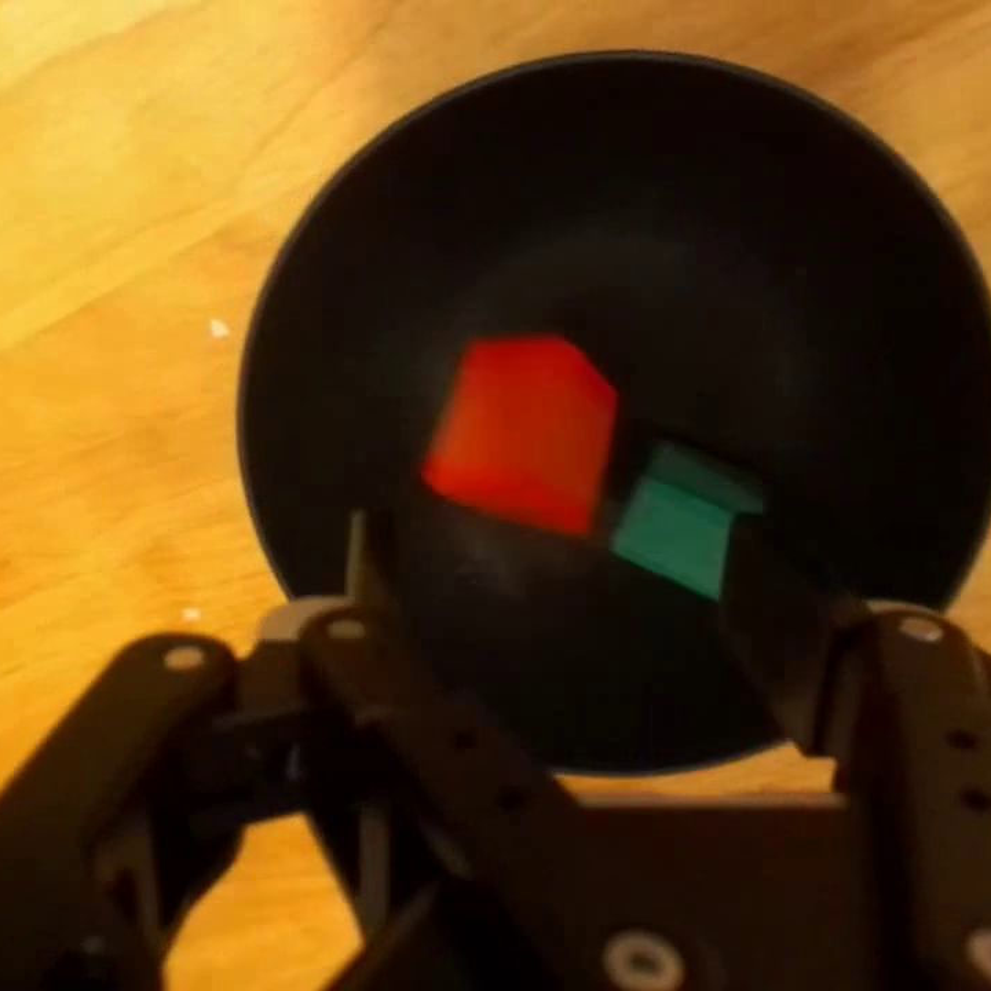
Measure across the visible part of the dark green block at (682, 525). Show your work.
Physical span ~ 3.2 cm
Edge pixels: (659, 577), (710, 468)
Apparent span = sqrt((710 - 659)**2 + (577 - 468)**2) = 120 px
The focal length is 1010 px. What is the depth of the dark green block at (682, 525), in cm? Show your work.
Distance = focal length * physical span / apparent span = 1010 * 3.2 / 120 = 26.9 cm
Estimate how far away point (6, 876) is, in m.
0.083
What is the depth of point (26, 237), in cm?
30.4
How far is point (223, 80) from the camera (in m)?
0.278
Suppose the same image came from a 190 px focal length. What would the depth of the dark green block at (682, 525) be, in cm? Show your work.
Distance = focal length * physical span / apparent span = 190 * 3.2 / 120 = 5.1 cm
